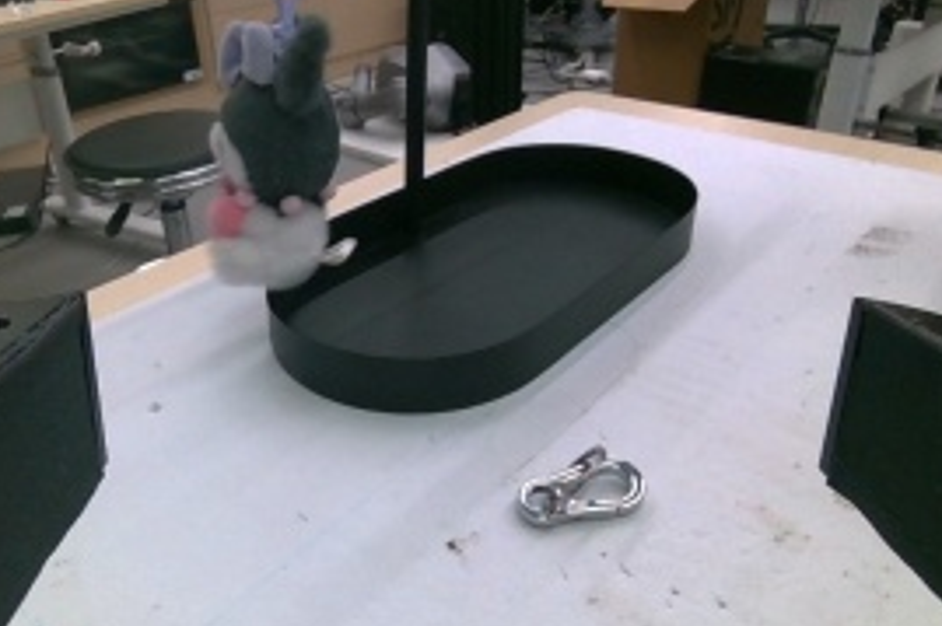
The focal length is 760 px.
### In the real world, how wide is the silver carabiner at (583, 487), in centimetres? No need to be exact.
2 centimetres.

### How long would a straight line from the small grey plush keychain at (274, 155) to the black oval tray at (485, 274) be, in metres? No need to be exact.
0.15 metres.

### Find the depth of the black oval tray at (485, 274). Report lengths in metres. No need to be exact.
0.44 metres.

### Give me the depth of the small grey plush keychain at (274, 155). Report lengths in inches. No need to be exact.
13 inches.

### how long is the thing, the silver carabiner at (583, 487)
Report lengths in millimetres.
46 millimetres.

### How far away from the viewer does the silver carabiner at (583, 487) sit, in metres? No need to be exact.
0.29 metres.

